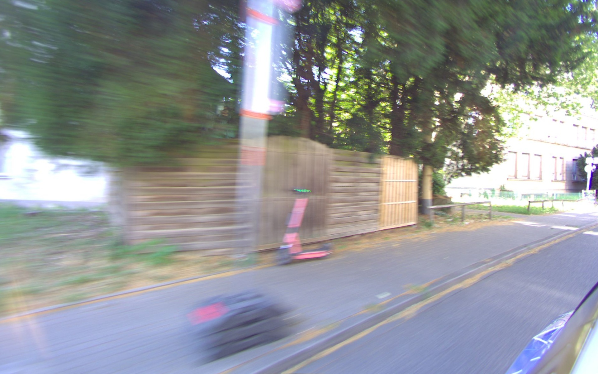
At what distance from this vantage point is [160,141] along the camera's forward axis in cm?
395

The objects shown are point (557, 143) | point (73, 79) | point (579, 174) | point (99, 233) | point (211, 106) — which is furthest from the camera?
point (579, 174)

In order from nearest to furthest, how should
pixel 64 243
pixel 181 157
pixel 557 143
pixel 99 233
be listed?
pixel 181 157, pixel 64 243, pixel 99 233, pixel 557 143

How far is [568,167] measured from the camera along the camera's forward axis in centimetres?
3549

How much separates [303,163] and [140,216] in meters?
2.83

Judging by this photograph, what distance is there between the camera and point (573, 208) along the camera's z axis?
17.4 m

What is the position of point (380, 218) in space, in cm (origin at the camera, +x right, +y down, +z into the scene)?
(206, 81, 744)

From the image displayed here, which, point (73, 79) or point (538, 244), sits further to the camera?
point (538, 244)

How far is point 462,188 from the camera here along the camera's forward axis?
31236 millimetres

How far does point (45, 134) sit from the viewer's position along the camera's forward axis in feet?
10.9

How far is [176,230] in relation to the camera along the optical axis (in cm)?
471

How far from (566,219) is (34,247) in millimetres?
16872

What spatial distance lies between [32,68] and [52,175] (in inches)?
42.1

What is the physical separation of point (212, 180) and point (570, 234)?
35.6ft

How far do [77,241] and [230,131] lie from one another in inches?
138

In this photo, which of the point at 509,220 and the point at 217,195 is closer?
the point at 217,195

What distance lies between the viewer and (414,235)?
775 centimetres

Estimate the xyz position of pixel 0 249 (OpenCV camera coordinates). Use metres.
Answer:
(-4.59, 0.98, 4.82)

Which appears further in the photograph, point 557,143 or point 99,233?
point 557,143

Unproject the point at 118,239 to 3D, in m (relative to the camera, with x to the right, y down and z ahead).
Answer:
(-3.01, 0.92, 5.27)

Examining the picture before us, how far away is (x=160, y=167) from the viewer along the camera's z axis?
4678 millimetres

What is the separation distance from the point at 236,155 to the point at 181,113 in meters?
1.17

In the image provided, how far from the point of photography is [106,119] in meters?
3.61
